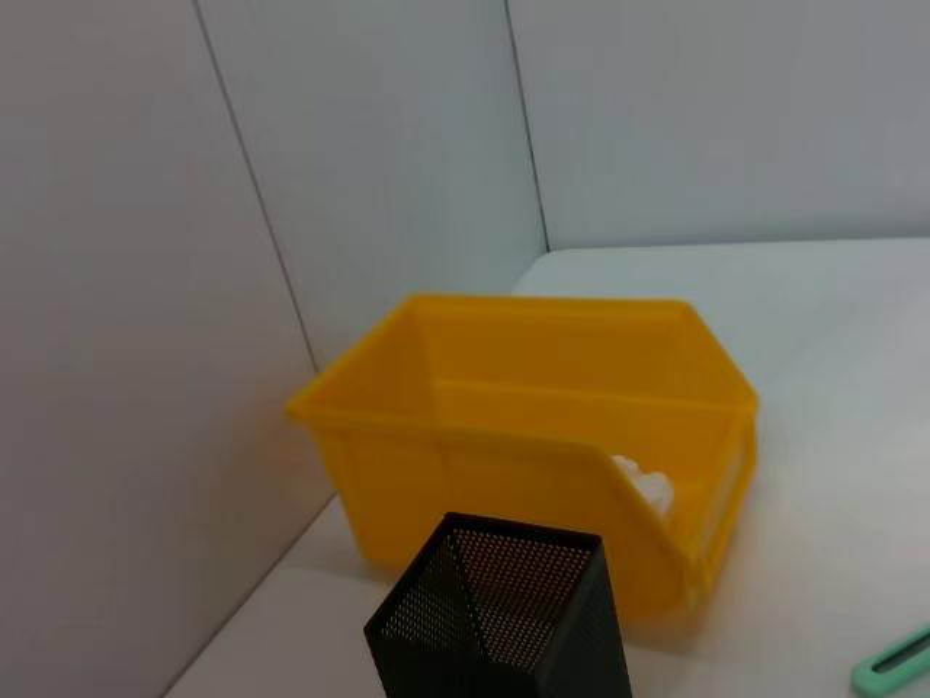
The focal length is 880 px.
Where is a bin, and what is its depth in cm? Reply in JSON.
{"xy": [538, 436], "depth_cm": 39.9}
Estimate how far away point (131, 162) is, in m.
0.441
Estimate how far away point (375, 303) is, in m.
0.636
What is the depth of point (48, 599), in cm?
41.0
